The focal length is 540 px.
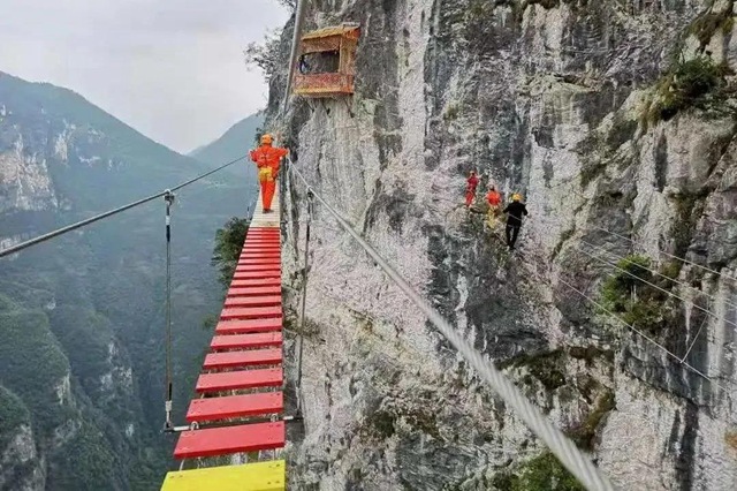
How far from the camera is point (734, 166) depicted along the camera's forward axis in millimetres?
5367

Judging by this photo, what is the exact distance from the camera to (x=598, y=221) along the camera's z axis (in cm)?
700

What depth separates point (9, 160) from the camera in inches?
2926

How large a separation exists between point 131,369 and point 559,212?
60.0 meters

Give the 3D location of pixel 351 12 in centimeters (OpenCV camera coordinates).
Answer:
(-34, -474, 1097)

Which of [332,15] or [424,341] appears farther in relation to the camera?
[332,15]

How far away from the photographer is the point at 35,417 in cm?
4288

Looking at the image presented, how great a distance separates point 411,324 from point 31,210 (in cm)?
8227

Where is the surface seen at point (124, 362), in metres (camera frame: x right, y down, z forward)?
(-26.15, 12.55, 58.00)

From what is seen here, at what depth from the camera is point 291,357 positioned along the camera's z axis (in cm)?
1196

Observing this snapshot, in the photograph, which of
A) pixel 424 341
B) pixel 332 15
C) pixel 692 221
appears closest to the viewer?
pixel 692 221

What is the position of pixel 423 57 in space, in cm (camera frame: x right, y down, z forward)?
(94, -324, 928)

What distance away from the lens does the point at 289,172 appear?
41.1 ft

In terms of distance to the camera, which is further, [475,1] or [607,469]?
[475,1]

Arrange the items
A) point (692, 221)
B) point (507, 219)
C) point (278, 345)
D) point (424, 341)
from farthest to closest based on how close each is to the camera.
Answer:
1. point (424, 341)
2. point (507, 219)
3. point (692, 221)
4. point (278, 345)

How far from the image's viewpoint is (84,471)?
40.5 meters

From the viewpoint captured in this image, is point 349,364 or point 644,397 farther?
point 349,364

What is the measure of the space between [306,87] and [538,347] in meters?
7.07

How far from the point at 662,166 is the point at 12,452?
145 ft

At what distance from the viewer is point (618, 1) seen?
730 centimetres

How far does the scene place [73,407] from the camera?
150 ft

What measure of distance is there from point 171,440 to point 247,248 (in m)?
45.3

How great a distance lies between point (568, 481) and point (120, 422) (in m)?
52.3
